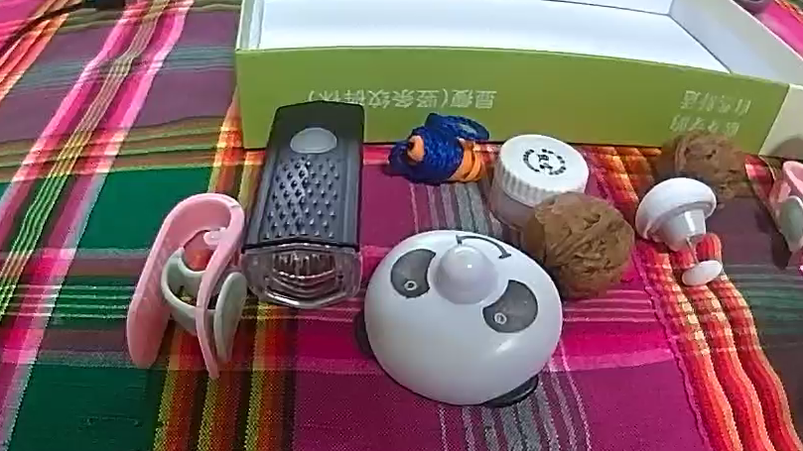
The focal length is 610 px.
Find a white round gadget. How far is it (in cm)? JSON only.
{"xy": [460, 313], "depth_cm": 12.7}
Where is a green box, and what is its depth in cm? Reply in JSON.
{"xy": [492, 18], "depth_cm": 27.1}
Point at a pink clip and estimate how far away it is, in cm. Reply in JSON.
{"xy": [205, 224], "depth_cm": 15.1}
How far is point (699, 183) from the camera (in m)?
0.154
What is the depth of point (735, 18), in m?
0.240
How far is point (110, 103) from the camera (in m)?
0.219
